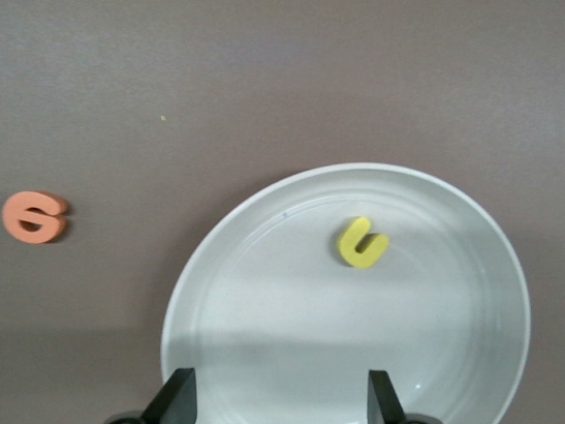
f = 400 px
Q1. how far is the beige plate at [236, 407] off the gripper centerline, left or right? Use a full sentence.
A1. Laterally, the beige plate at [236, 407] lies away from the gripper tips by 3.1cm left.

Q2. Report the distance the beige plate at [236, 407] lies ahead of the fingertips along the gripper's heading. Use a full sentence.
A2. Depth-wise, along the approach, the beige plate at [236, 407] lies in front of the fingers by 5.9cm.

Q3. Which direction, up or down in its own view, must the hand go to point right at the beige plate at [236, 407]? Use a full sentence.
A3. As shown by the wrist cam, the gripper reaches the beige plate at [236, 407] in aim by moving down.

